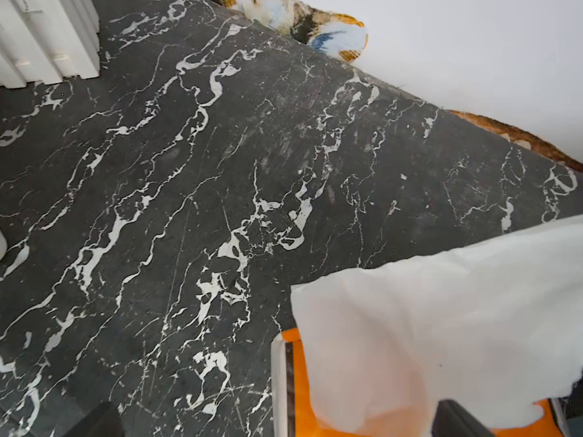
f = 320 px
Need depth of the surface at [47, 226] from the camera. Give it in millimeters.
274 millimeters from the camera.

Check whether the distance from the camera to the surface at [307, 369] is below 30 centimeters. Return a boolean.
true

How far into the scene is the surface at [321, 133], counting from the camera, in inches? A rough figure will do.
Estimated at 13 inches.

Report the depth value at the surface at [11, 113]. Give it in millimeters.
Its depth is about 321 millimeters.

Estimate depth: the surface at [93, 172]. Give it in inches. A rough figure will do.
12 inches from the camera.

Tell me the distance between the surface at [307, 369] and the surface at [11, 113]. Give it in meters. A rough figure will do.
roughly 0.37 meters

